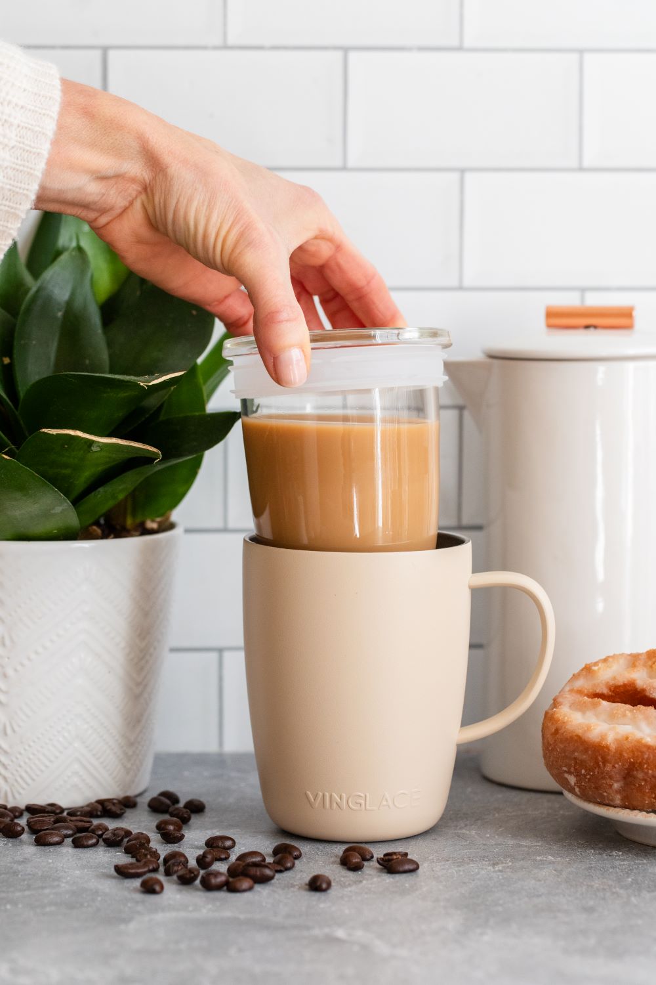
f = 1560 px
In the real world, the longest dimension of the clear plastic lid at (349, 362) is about 0.087 meters.
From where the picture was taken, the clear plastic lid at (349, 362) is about 0.610 meters away.
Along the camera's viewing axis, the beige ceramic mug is 0.613 meters out.
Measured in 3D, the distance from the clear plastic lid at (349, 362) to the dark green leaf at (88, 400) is 0.108 meters.
